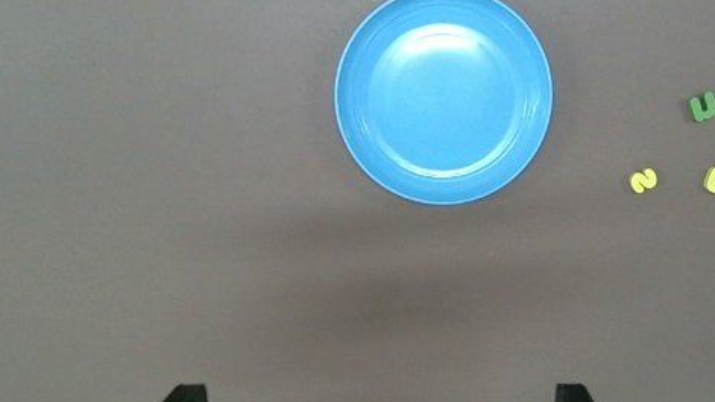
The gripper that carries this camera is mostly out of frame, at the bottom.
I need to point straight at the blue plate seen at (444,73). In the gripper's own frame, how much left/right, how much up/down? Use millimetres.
The sideways and vertical offset from the gripper's axis to the blue plate seen at (444,73) is 31 millimetres to the right and 122 millimetres up.
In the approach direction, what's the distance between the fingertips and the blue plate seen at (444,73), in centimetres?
Close to 39.5 centimetres.
